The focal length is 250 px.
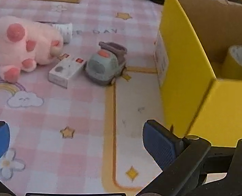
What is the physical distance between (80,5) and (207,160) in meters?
0.516

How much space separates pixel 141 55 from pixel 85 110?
159mm

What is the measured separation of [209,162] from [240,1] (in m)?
0.776

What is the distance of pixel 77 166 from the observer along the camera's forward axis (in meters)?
0.253

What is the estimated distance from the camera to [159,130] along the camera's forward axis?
0.121 meters

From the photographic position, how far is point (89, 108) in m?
0.314

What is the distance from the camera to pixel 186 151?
0.088 metres

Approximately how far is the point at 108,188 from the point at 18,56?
198 millimetres

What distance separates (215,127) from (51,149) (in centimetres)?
16.6

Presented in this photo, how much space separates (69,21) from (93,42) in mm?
87

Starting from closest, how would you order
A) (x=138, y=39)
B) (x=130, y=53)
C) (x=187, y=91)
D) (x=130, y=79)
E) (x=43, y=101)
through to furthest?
(x=187, y=91)
(x=43, y=101)
(x=130, y=79)
(x=130, y=53)
(x=138, y=39)

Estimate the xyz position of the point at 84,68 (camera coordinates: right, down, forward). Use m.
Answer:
(-0.052, -0.043, 0.370)

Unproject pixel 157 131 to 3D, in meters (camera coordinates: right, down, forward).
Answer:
(0.017, 0.016, 0.121)

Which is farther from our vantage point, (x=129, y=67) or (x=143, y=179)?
(x=129, y=67)

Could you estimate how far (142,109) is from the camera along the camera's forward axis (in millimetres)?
328

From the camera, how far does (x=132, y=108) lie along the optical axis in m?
0.325

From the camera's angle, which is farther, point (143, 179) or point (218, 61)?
point (218, 61)

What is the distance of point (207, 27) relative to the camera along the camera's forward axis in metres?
0.388

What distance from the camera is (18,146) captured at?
0.255 meters

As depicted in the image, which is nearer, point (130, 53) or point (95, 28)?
point (130, 53)

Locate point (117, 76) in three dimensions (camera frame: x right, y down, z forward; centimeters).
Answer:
(-0.4, -3.1, 36.2)

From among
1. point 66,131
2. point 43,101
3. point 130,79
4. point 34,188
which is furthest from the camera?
point 130,79

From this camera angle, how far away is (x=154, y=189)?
0.217 feet
